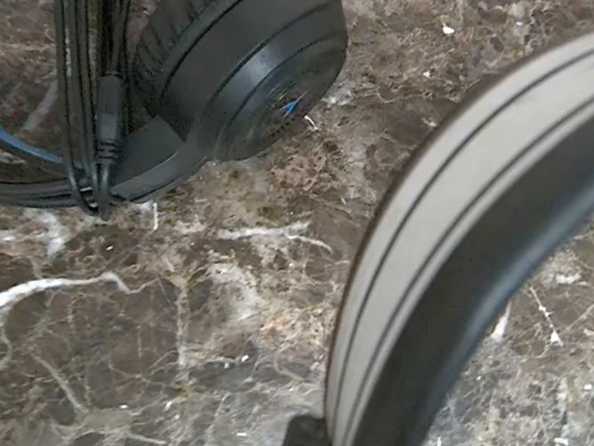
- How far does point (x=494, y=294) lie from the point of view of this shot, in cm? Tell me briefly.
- Roughly 6.2 centimetres.
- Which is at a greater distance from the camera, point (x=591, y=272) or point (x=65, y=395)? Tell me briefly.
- The more distant is point (x=591, y=272).
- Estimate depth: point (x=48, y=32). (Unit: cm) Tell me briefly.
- Roughly 30.7 centimetres.
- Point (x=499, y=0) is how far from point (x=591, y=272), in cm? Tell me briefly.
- I get 16.4 centimetres.
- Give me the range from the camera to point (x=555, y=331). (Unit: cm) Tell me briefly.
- Around 34.6 centimetres.
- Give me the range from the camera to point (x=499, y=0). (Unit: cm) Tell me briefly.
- I'd say 35.3 centimetres.
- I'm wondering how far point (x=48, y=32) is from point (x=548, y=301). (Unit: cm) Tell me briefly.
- Close to 30.6 centimetres.
